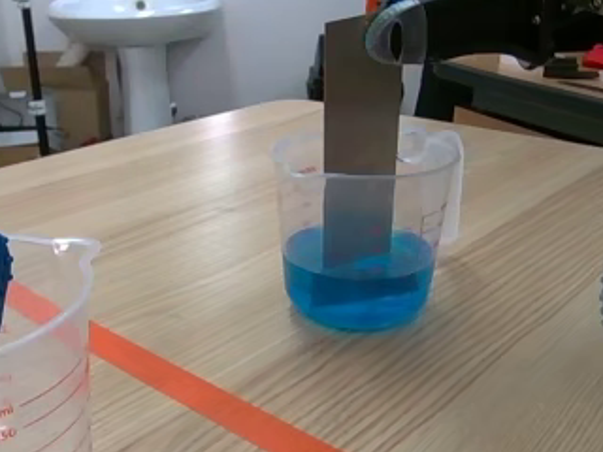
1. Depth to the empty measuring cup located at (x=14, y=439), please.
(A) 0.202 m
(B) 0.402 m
(A) 0.202 m
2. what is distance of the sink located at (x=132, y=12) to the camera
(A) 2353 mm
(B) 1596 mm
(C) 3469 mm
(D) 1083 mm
(A) 2353 mm
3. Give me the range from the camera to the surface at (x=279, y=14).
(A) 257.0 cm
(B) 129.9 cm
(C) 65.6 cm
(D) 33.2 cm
(A) 257.0 cm
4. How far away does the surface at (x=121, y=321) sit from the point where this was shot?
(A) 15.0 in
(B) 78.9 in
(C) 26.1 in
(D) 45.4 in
(A) 15.0 in
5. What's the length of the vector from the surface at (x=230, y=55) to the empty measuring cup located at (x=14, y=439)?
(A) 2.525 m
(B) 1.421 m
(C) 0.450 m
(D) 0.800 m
(A) 2.525 m
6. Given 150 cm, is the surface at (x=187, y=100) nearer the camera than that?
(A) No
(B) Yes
(A) No
